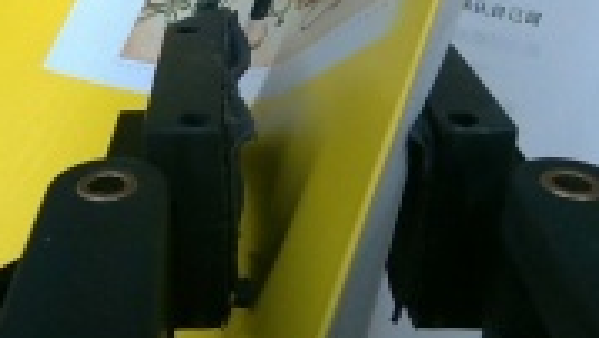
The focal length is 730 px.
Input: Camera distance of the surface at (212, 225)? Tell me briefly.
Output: Approximately 0.085 m.
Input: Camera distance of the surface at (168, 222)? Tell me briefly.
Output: Approximately 0.074 m.
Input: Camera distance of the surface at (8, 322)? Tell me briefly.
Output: Approximately 0.058 m.
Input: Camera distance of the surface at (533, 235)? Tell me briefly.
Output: Approximately 0.072 m.
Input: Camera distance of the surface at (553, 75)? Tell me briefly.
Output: Approximately 0.142 m.
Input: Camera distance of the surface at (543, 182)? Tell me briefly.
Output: Approximately 0.079 m.
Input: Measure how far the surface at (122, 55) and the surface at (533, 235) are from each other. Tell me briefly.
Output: Just about 0.109 m.
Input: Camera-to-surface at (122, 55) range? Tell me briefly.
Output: 0.156 m from the camera.
